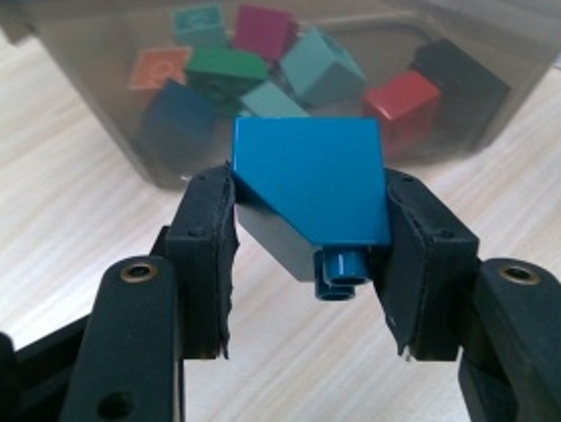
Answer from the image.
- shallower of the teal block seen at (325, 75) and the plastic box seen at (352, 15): the plastic box
